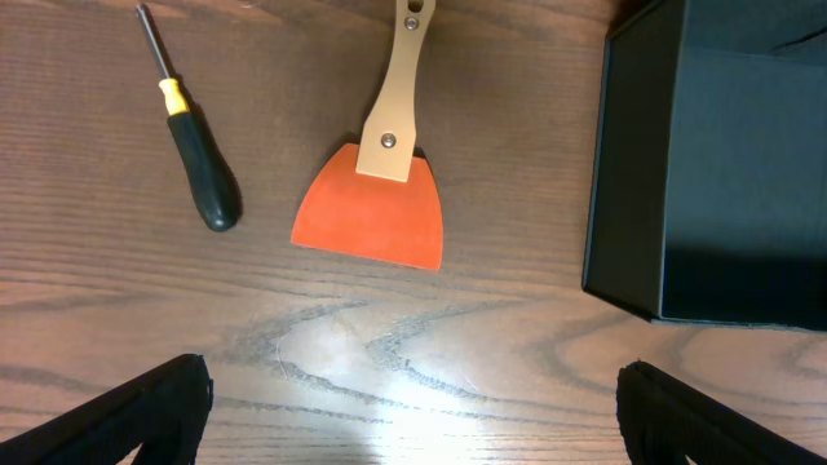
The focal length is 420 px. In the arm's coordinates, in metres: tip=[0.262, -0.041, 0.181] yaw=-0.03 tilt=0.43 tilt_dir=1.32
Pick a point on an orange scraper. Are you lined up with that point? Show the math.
Orange scraper: at (368, 217)
Going straight down, the gripper lands at: (386, 272)
Offset right in the image ≈ -0.011 m
Offset up in the image ≈ 0.038 m
Image right, in the arm's axes = (cos(yaw), sin(yaw)) = (cos(-0.03), sin(-0.03)) = (1.000, -0.030)
Image up, in the arm's axes = (-sin(yaw), cos(yaw)) = (0.030, 1.000)
Move = offset right × image right + offset up × image up = -0.011 × (1.000, -0.030) + 0.038 × (0.030, 1.000) = (-0.010, 0.038) m
Goal = tip + move = (0.262, -0.041) + (-0.010, 0.038) = (0.252, -0.003) m
Distance to move = √((-0.010)² + 0.038²) = 0.039 m
Lined up (within 0.02 m)? 0.039 ≥ 0.02, so no
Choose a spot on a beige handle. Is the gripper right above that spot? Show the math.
Beige handle: at (389, 134)
Going straight down, the gripper lands at: (386, 272)
Offset right in the image ≈ 0.001 m
Offset up in the image ≈ 0.090 m
Image right, in the arm's axes = (cos(yaw), sin(yaw)) = (cos(-0.03), sin(-0.03)) = (1.000, -0.030)
Image up, in the arm's axes = (-sin(yaw), cos(yaw)) = (0.030, 1.000)
Move = offset right × image right + offset up × image up = 0.001 × (1.000, -0.030) + 0.090 × (0.030, 1.000) = (0.004, 0.090) m
Goal = tip + move = (0.262, -0.041) + (0.004, 0.090) = (0.266, 0.049) m
Distance to move = √(0.004² + 0.090²) = 0.090 m
Lined up (within 0.02 m)? 0.090 ≥ 0.02, so no
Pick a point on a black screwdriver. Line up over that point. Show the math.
Black screwdriver: at (213, 187)
Going straight down, the gripper lands at: (386, 272)
Offset right in the image ≈ -0.107 m
Offset up in the image ≈ 0.055 m
Image right, in the arm's axes = (cos(yaw), sin(yaw)) = (cos(-0.03), sin(-0.03)) = (1.000, -0.030)
Image up, in the arm's axes = (-sin(yaw), cos(yaw)) = (0.030, 1.000)
Move = offset right × image right + offset up × image up = -0.107 × (1.000, -0.030) + 0.055 × (0.030, 1.000) = (-0.105, 0.058) m
Goal = tip + move = (0.262, -0.041) + (-0.105, 0.058) = (0.157, 0.017) m
Distance to move = √((-0.105)² + 0.058²) = 0.120 m
Lined up before moving (within 0.02 m)? 0.120 ≥ 0.02, so no
